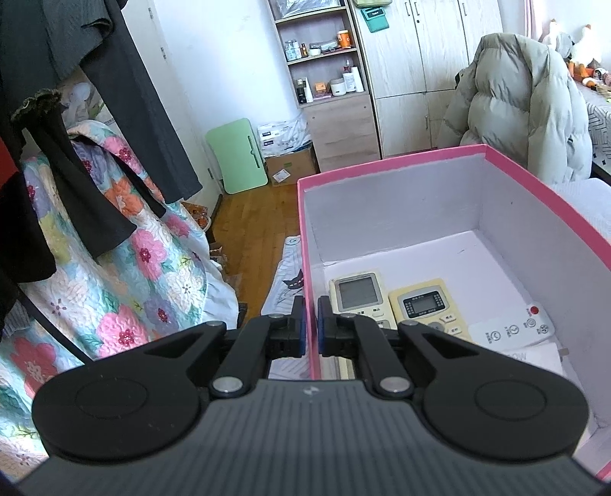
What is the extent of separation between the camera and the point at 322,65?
1.754 metres

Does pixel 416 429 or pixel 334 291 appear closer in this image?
pixel 416 429

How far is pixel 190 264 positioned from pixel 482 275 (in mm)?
929

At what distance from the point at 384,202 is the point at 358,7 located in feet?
5.713

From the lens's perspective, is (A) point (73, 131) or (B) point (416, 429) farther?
(A) point (73, 131)

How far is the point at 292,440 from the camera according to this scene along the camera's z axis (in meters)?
0.044

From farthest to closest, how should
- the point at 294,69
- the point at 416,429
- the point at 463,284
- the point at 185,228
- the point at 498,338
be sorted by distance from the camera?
the point at 294,69 > the point at 185,228 > the point at 463,284 > the point at 498,338 > the point at 416,429

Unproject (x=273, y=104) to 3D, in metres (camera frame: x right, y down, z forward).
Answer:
(-0.265, -1.016, 1.994)

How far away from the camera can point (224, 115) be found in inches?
80.69

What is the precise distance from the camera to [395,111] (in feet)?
5.758

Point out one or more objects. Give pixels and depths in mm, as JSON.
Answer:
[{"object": "floral quilt", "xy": [115, 267], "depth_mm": 673}, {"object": "cream remote", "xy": [424, 305], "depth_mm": 232}, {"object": "flat white remote", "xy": [512, 330], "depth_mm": 199}, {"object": "pink box", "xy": [390, 164], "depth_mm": 258}]

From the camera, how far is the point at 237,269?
1.581 m

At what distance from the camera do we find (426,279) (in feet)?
0.902

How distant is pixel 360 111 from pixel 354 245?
173.1 cm

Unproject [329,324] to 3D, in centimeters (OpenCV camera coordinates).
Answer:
(0.8, 3.1, 10.1)

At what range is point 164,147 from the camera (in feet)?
2.266

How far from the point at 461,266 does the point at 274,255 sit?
1.367 meters

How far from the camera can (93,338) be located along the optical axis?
0.483 metres
